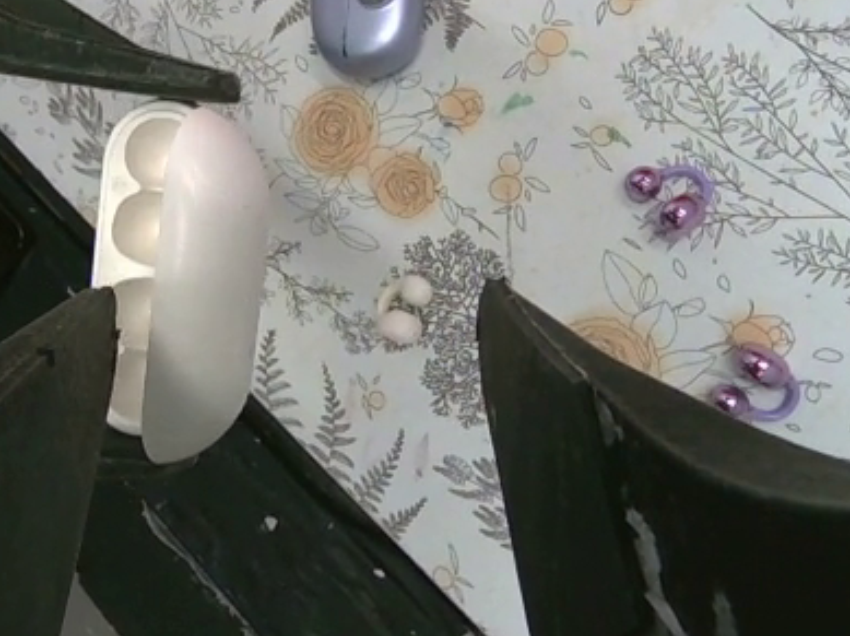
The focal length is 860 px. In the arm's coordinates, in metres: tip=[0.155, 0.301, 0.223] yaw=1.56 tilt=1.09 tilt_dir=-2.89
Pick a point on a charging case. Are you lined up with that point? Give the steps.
Charging case: at (184, 189)
Spot straight below the gripper: (537, 320)
Error right in the picture: about -0.017 m
Error up in the picture: about 0.021 m
Picture right, in the arm's axes = (cos(yaw), sin(yaw)) = (cos(1.56), sin(1.56)) = (0.011, 1.000)
Picture up, in the arm's axes = (-sin(yaw), cos(yaw)) = (-1.000, 0.011)
Move = error right * picture right + error up * picture up = -0.017 * (0.011, 1.000) + 0.021 * (-1.000, 0.011) = (-0.021, -0.017) m
Target = tip + move = (0.155, 0.301) + (-0.021, -0.017) = (0.134, 0.284) m
Length of the move = sqrt((-0.021)^2 + (-0.017)^2) = 0.027 m
Lined up (within 0.02 m)? 0.027 >= 0.02, so no
